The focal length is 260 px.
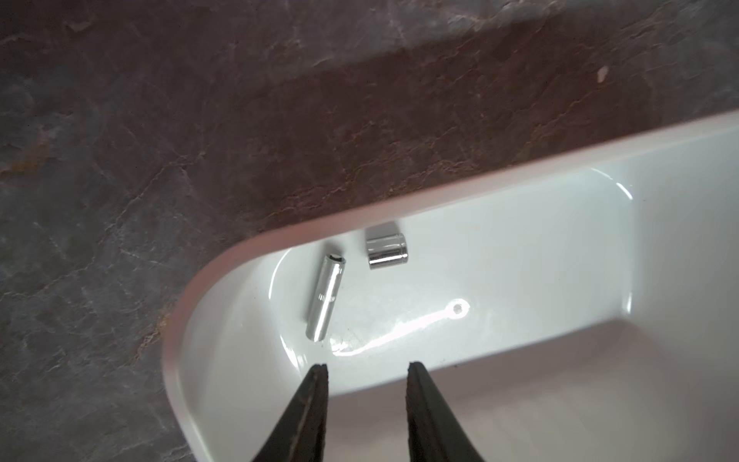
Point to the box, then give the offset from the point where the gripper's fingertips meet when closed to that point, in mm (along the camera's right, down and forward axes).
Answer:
[223,264], offset (-44, -40, -16)

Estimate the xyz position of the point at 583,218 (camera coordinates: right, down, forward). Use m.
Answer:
(0.126, -0.006, 0.151)

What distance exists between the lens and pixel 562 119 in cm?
14.0

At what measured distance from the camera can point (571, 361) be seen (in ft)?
0.57

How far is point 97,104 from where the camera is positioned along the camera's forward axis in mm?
125

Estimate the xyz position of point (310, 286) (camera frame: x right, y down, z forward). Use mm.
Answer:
(-32, 31, 148)

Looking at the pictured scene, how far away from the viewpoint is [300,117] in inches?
5.19

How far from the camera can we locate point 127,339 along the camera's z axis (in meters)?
0.15

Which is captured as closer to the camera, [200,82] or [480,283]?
[200,82]

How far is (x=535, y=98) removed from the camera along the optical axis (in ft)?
0.45

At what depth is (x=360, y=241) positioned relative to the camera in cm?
14.4

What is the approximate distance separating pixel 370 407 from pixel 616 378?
15.9 centimetres

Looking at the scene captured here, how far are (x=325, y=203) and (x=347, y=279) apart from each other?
4.2 centimetres

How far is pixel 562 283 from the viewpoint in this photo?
6.29 inches

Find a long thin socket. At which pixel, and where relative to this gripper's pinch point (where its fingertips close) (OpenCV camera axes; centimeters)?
[324, 298], offset (-2.4, -1.4, 5.0)

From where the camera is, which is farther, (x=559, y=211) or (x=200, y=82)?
(x=559, y=211)

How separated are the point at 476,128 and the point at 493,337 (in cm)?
12.0

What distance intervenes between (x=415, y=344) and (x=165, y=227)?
157mm

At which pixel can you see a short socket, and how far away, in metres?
[386,251], 0.143 metres

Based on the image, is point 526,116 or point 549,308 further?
point 549,308
